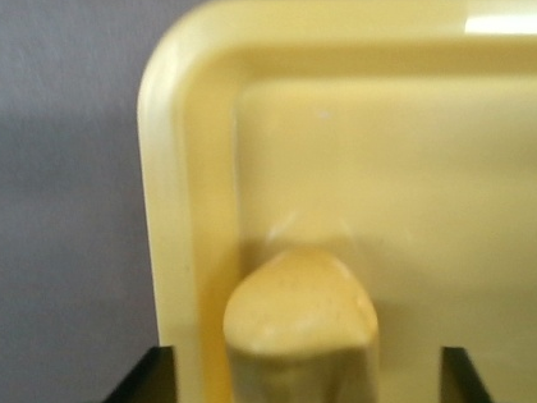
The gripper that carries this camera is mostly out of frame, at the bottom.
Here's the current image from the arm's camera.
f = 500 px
I'd like the distance from the camera to the tray seen at (503, 205). -> It's about 18.9 cm away.
how much to move the arm left or right and up or down so it lines up with the tray seen at (503, 205) -> Roughly 7.2 cm right and 5.6 cm up.
Lateral shift needed to align the end effector with the potato seen at (301, 358)? -> About 0.2 cm left.
